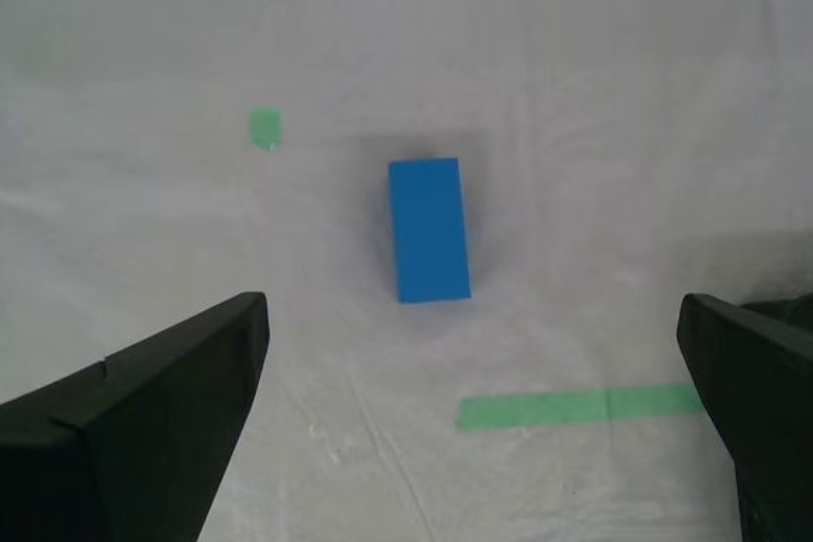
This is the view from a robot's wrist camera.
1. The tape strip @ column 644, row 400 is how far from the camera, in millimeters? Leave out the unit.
340
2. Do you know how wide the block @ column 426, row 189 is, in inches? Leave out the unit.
1.5
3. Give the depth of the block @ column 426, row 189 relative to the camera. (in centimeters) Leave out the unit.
30.6
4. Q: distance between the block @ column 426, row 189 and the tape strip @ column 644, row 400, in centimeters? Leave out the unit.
18.9
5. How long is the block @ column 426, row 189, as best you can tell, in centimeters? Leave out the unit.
7.8
